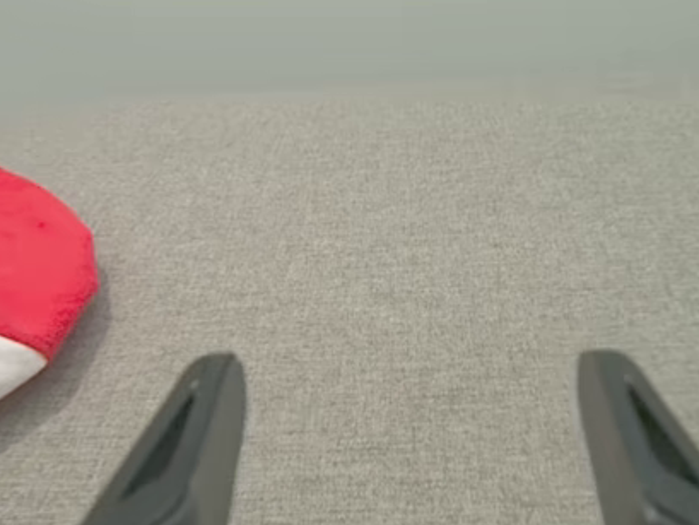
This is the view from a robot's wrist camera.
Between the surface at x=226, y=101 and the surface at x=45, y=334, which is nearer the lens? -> surface at x=45, y=334
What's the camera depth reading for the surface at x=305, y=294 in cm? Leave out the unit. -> 26.9
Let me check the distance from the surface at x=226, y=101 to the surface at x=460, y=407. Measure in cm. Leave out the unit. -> 25.2
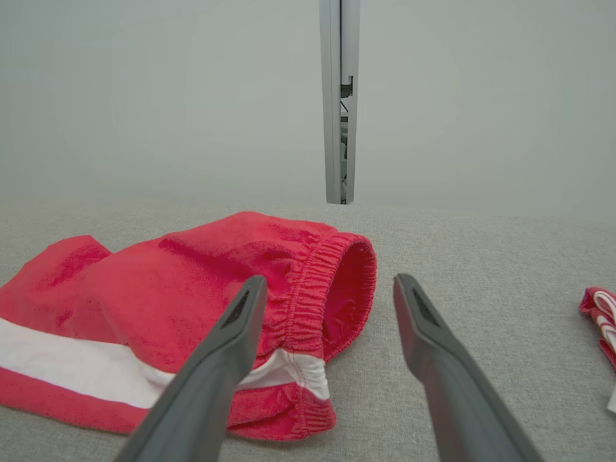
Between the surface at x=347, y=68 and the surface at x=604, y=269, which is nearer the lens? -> surface at x=604, y=269
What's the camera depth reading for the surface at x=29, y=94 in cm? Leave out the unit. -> 75.7
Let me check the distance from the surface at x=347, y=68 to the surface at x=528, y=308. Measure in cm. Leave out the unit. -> 55.7
